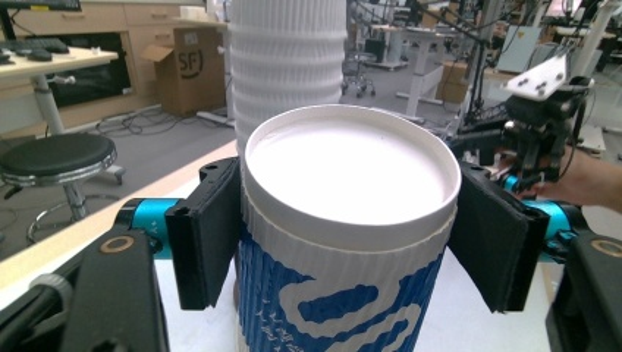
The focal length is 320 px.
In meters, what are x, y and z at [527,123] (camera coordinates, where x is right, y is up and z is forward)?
(0.242, 0.058, 0.354)

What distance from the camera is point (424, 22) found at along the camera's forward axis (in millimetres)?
1675

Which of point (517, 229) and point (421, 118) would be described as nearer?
point (517, 229)

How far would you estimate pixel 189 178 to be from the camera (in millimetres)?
530

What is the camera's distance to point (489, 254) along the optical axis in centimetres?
7.9

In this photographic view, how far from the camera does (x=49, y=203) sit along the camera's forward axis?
1.479m

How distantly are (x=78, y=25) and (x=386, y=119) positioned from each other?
272.5cm

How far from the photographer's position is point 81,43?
7.063 ft

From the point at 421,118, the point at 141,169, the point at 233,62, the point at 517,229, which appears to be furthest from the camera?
the point at 421,118

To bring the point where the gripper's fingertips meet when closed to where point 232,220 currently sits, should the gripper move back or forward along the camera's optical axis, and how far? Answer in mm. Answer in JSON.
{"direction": "back", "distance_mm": 25}

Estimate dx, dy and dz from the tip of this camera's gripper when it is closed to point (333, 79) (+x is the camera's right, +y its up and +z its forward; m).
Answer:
(0.005, 0.070, 0.093)

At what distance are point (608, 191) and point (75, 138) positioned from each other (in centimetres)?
140.8

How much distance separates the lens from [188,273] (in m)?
0.073

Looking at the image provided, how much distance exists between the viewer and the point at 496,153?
38.9 centimetres

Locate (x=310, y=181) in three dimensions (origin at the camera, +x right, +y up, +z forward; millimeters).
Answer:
(0, -1, 82)

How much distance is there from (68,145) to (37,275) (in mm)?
937

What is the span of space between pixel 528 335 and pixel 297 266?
13.56 inches

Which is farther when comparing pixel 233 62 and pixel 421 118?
pixel 421 118

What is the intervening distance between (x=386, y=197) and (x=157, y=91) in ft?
10.070

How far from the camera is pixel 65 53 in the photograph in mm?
1360

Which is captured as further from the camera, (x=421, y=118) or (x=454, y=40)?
(x=421, y=118)

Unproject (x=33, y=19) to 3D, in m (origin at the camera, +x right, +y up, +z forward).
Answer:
(-1.662, 0.933, 1.893)

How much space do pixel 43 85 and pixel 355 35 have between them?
382.7cm

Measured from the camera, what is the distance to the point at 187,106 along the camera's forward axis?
2.526 metres

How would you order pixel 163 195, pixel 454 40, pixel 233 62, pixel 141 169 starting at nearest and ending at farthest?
pixel 233 62 < pixel 163 195 < pixel 454 40 < pixel 141 169

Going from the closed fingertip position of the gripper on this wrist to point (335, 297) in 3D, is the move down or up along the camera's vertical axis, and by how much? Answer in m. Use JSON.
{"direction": "down", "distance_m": 0.021}

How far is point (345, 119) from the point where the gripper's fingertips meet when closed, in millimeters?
28
